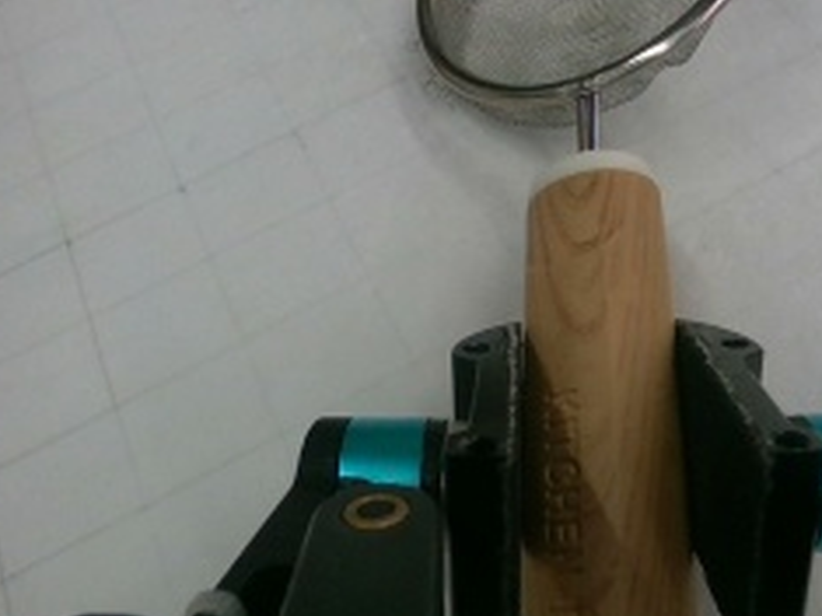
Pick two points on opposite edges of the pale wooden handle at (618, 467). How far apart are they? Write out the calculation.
True size ≈ 1.6 cm
Endpoints: (541, 471), (680, 465)
Size in pixels = √((680 − 541)² + (471 − 465)²) = 139 px
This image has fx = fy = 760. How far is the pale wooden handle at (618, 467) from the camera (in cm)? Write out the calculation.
Distance from the camera = focal length × true size ÷ size in pixels = 760 × 1.6 ÷ 139 = 8.7 cm
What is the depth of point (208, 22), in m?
0.17
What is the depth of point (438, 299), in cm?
13.1
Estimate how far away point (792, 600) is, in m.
0.07
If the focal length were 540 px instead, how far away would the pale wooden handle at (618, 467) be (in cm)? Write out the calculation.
Distance from the camera = focal length × true size ÷ size in pixels = 540 × 1.6 ÷ 139 = 6.2 cm
